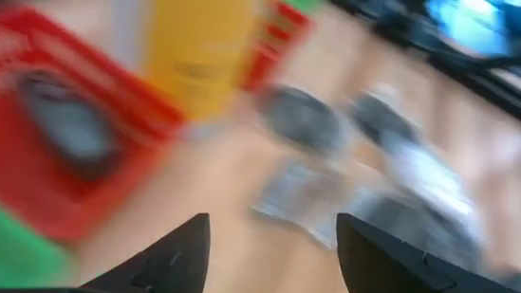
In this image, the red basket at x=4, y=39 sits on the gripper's left.
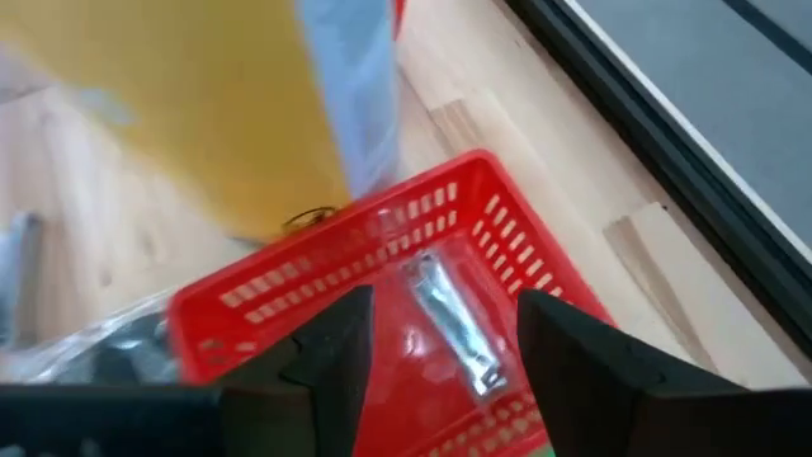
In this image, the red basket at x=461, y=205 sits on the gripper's right.
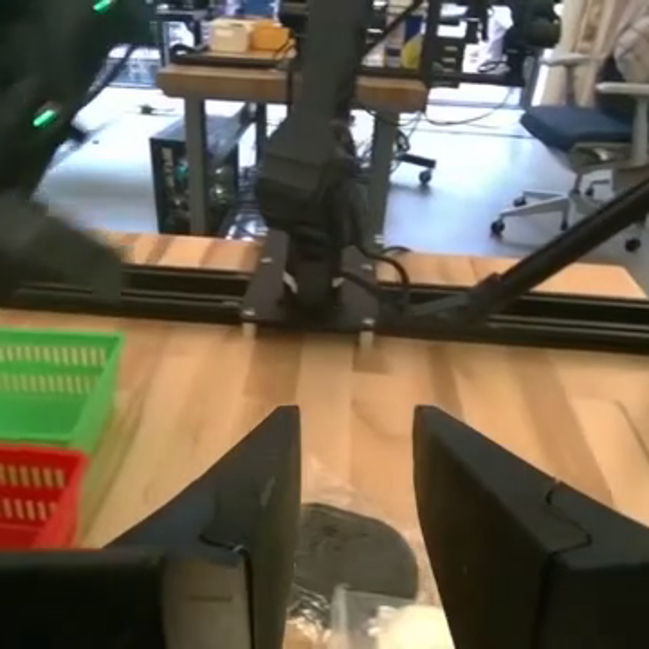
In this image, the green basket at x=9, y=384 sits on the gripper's left.
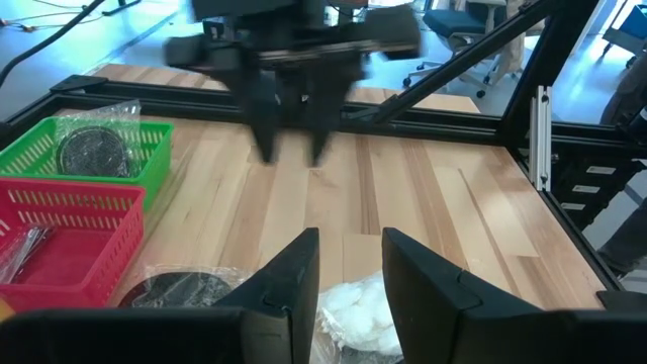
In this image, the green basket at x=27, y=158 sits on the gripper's left.
